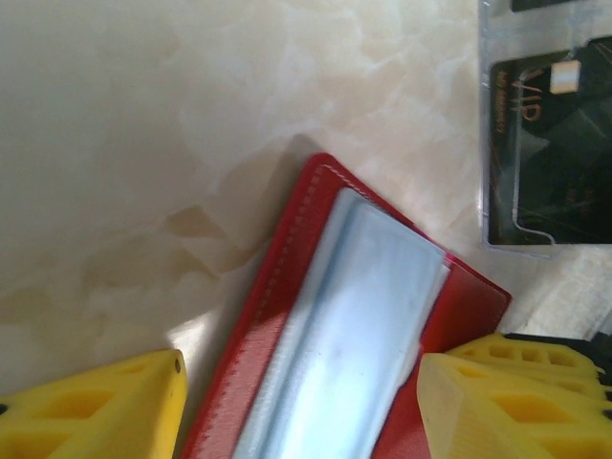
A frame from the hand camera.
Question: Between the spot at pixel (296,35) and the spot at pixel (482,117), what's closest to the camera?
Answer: The spot at pixel (296,35).

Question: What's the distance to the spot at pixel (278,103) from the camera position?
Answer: About 0.10 m.

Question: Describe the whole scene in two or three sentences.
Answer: Two yellow gripper fingers reach in from the bottom corners over a shiny cream surface with tan marbling. Between them lies a red item with stitched edges and a pale, see-through plastic sleeve. At the upper right is a clear plastic holder with a black card inside.

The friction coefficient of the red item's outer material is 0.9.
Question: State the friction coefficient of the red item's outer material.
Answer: 0.9

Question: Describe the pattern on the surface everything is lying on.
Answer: Cream and tan marbling

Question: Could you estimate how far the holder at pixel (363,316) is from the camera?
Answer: About 0.13 m.

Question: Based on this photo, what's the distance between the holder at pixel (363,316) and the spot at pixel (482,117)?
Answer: About 0.10 m.

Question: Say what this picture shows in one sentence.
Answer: A red, leather-like case with a clear plastic sleeve lies on a pale marbled surface between two yellow gripper fingers, with a dark card in a clear holder nearby.

